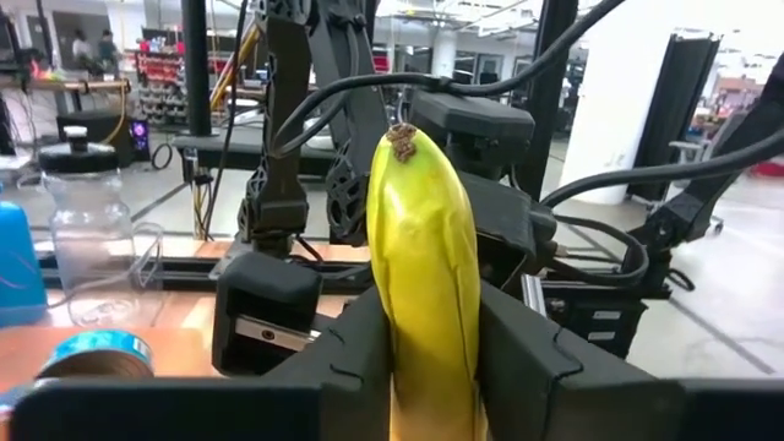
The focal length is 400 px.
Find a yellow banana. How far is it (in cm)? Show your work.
Location: (420, 218)
Endpoints: (379, 288), (479, 278)
Size in pixels = √((479 - 379)² + (288 - 278)²) = 100 px
True size ≈ 2.1 cm
Distance = focal length × true size / size in pixels = 400 × 2.1 / 100 = 8.4 cm
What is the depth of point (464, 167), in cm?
21.3
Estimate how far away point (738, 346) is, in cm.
206.0
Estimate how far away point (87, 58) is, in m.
3.946
